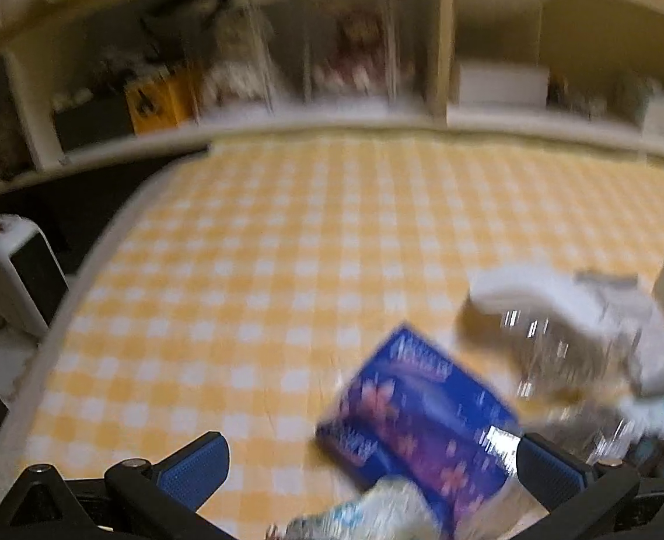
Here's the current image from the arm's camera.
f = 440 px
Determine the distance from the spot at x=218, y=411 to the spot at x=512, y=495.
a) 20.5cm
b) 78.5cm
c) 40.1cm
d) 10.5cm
a
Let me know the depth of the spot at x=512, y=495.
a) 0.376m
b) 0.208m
b
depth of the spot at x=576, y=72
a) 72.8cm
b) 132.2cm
a
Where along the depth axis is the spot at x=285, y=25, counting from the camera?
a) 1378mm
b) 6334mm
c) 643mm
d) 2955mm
c
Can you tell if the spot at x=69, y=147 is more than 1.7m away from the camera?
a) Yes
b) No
b
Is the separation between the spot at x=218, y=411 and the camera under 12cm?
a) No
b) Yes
a
